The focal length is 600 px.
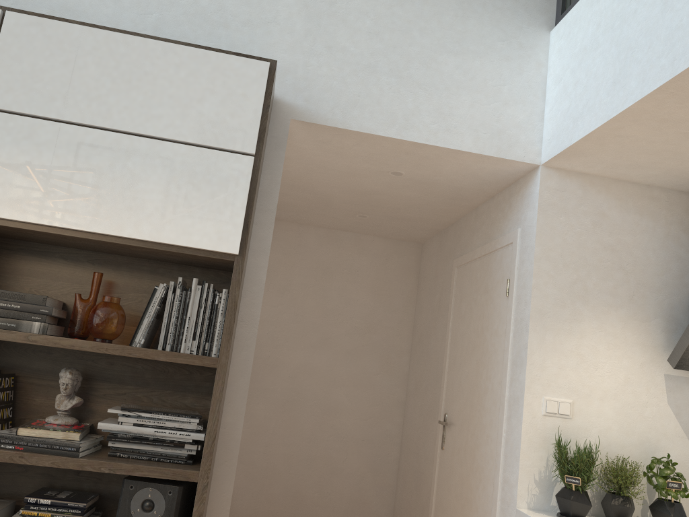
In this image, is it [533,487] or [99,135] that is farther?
[533,487]

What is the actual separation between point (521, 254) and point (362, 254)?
1.94 metres

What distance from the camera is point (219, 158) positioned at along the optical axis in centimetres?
225

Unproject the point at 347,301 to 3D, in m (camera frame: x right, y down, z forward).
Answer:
(0.02, 0.34, 4.61)

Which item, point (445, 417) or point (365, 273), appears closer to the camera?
point (445, 417)

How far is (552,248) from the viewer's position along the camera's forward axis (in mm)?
2776

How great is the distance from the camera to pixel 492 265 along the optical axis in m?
3.24

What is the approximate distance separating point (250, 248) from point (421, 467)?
216cm

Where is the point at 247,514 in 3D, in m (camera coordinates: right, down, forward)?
(-0.69, 1.82, 4.25)

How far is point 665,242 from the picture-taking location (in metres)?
2.87

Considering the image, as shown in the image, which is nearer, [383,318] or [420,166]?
[420,166]

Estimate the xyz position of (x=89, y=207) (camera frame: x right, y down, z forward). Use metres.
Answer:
(-0.92, -0.18, 2.14)

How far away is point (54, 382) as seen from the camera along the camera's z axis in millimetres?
2338

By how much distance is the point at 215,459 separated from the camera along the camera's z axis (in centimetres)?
240

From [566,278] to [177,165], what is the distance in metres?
1.79

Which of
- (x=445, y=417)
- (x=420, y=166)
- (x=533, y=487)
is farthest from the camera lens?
(x=445, y=417)

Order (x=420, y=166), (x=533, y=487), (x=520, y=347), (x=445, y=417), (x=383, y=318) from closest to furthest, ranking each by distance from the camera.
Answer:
(x=533, y=487) → (x=520, y=347) → (x=420, y=166) → (x=445, y=417) → (x=383, y=318)

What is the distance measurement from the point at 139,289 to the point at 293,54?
125 centimetres

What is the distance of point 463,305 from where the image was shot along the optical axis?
3.60 metres

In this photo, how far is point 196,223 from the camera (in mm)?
2196

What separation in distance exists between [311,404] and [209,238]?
8.35 feet

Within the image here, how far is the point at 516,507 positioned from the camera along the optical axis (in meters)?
2.55

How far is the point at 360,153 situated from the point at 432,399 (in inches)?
70.3
